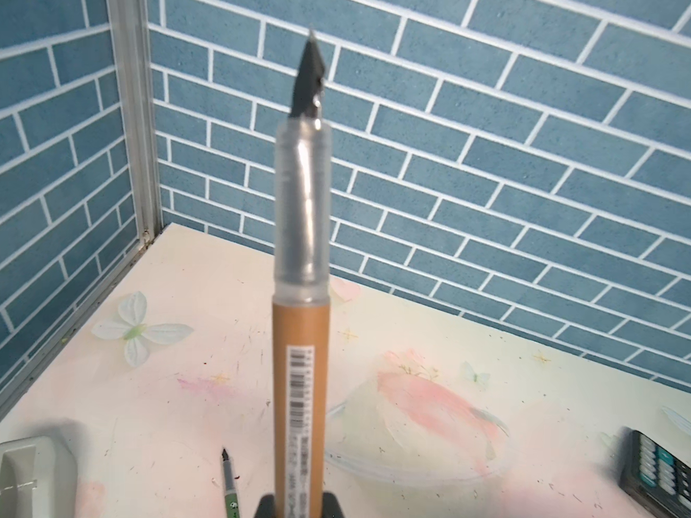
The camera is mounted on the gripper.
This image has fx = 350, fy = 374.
* **Euclidean distance pixel x=388, y=183 to pixel x=468, y=397 (metres):** 0.302
* **closest between pixel x=264, y=147 and pixel x=22, y=238:** pixel x=22, y=238
* **distance from camera to pixel x=201, y=58 (metres):** 0.465
